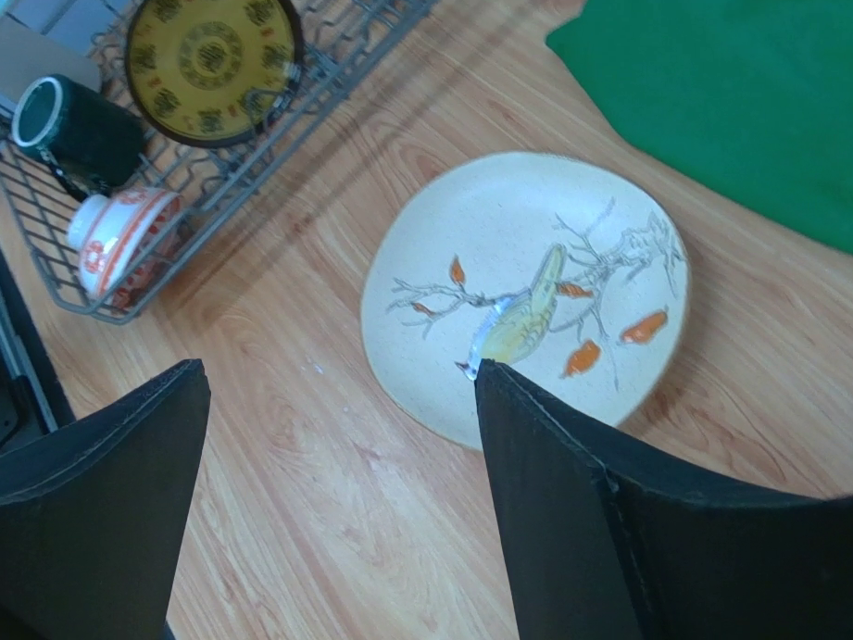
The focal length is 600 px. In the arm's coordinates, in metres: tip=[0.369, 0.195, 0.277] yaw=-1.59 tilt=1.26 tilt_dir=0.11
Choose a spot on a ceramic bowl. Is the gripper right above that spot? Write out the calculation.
Ceramic bowl: pixel (117, 224)
Going straight down, the gripper lands at: (507, 463)
Gap right in the image: about -0.252 m
Gap up in the image: about 0.175 m
Image right, in the arm's axes = (cos(yaw), sin(yaw)) = (cos(-1.59), sin(-1.59)) = (-0.019, -1.000)
Image up, in the arm's axes = (-sin(yaw), cos(yaw)) = (1.000, -0.019)
Move = gap right * image right + gap up * image up = -0.252 * (-0.019, -1.000) + 0.175 * (1.000, -0.019) = (0.180, 0.249) m
Target = tip + move = (0.369, 0.195) + (0.180, 0.249) = (0.549, 0.444) m
Length of the move = sqrt(0.180^2 + 0.249^2) = 0.307 m
Lined up (within 0.02 m)? 0.307 >= 0.02, so no
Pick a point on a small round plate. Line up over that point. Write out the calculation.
Small round plate: pixel (529, 275)
Going straight down, the gripper lands at: (507, 463)
Gap right in the image: about 0.028 m
Gap up in the image: about 0.118 m
Image right, in the arm's axes = (cos(yaw), sin(yaw)) = (cos(-1.59), sin(-1.59)) = (-0.019, -1.000)
Image up, in the arm's axes = (-sin(yaw), cos(yaw)) = (1.000, -0.019)
Move = gap right * image right + gap up * image up = 0.028 * (-0.019, -1.000) + 0.118 * (1.000, -0.019) = (0.117, -0.030) m
Target = tip + move = (0.369, 0.195) + (0.117, -0.030) = (0.486, 0.165) m
Length of the move = sqrt(0.117^2 + (-0.030)^2) = 0.121 m
Already lined up (within 0.02 m)? 0.121 >= 0.02, so no
